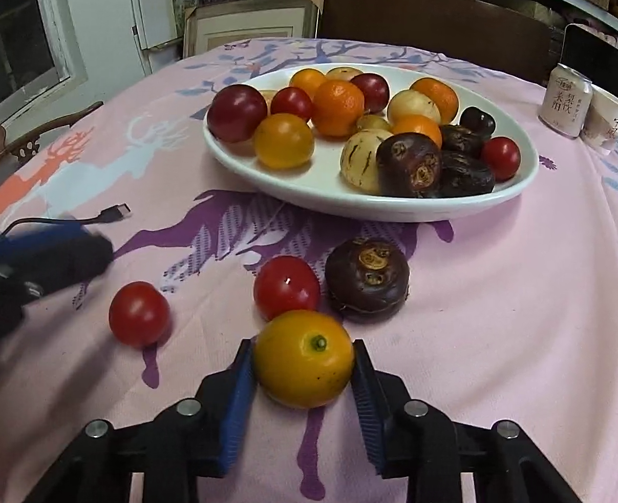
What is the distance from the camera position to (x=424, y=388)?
11.7cm

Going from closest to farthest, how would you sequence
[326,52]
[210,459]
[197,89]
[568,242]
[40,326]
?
[210,459]
[40,326]
[568,242]
[197,89]
[326,52]

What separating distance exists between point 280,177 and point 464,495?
19.8 cm

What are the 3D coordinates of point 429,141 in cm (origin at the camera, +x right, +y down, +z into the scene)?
(6.3, -5.8, 15.1)

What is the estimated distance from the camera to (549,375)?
0.366ft

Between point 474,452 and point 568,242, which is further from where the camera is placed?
point 568,242

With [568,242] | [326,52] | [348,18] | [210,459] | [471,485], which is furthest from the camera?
[348,18]

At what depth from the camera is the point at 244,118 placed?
0.608 feet

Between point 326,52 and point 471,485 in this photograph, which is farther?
point 326,52

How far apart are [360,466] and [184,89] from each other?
43.6 cm

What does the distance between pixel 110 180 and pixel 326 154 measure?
182 millimetres

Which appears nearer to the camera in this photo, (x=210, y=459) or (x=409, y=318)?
(x=210, y=459)

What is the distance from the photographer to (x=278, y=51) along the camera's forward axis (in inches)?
17.79

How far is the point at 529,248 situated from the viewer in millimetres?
166

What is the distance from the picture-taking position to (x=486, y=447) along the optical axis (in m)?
0.063

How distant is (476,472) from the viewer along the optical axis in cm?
6.2

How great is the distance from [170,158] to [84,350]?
174 millimetres

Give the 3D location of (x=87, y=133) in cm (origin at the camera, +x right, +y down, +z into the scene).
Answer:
(-26.5, -14.8, 29.4)

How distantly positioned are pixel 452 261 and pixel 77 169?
0.331 metres

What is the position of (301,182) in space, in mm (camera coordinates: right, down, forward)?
(-5, -43, 195)

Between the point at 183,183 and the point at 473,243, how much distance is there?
20.2 cm

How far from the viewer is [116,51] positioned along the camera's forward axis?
93.7 cm

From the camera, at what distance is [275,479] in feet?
0.313
